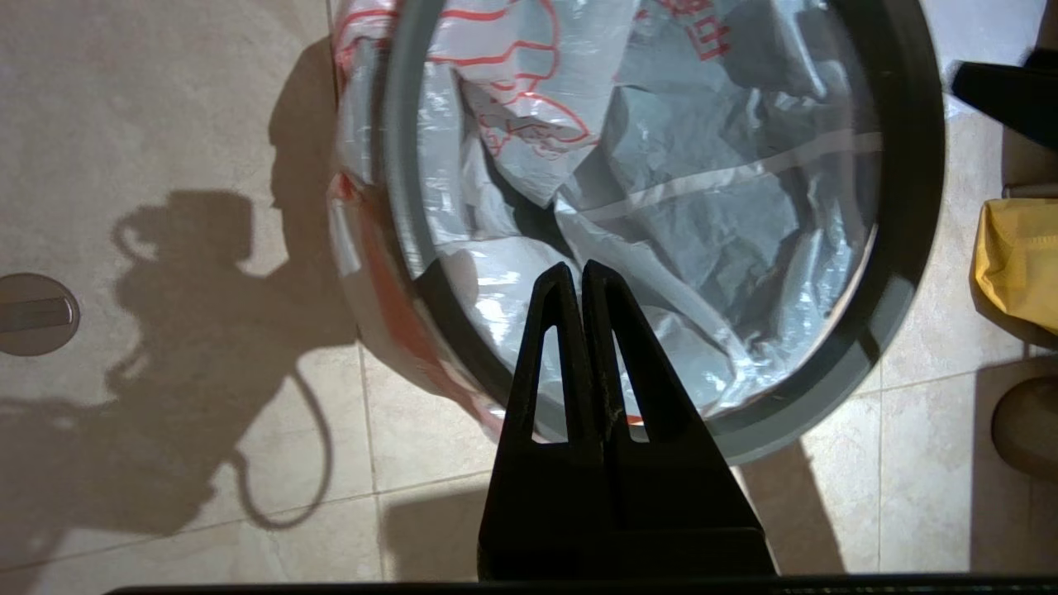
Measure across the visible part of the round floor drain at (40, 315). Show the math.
Actual size ~ 6.1 cm
Opposite edges: (40, 274), (40, 355)
Size in pixels = 355 - 274 = 81 px
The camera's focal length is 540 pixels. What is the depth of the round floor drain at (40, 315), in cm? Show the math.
Depth = focal length * actual size / size in pixels = 540 * 6.1 / 81 = 40.7 cm
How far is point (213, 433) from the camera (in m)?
0.441
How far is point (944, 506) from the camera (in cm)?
71.3
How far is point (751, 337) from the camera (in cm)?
26.3
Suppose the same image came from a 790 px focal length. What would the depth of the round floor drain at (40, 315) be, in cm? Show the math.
Depth = focal length * actual size / size in pixels = 790 * 6.1 / 81 = 59.5 cm
